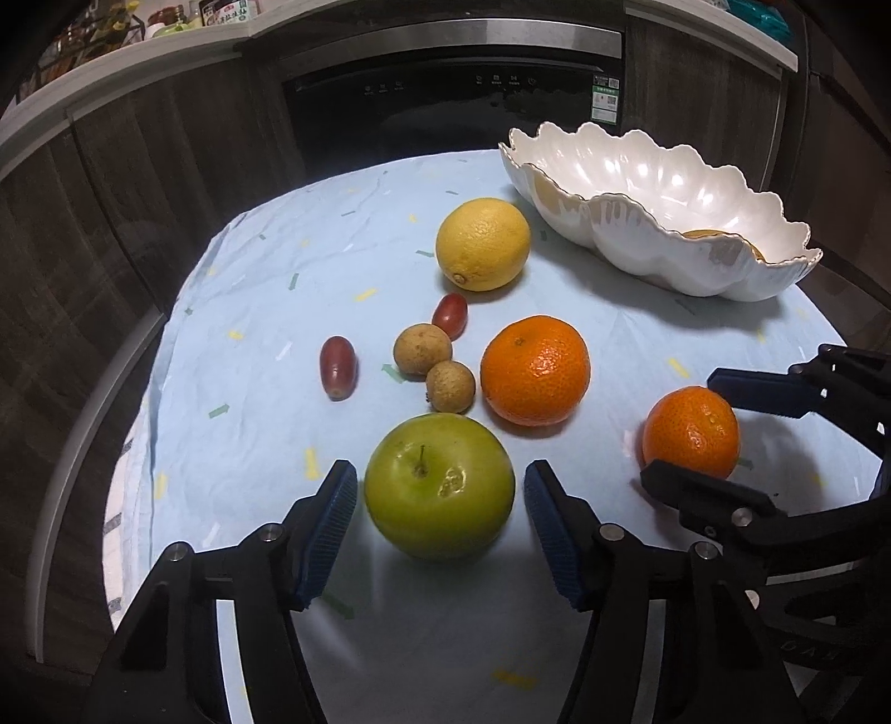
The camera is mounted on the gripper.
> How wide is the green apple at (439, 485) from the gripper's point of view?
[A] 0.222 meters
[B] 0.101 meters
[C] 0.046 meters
C
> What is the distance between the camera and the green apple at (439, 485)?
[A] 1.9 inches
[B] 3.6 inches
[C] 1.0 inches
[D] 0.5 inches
B
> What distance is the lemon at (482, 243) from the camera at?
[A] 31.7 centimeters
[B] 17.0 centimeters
B
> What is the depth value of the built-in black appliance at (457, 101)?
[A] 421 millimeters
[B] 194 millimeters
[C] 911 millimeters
A
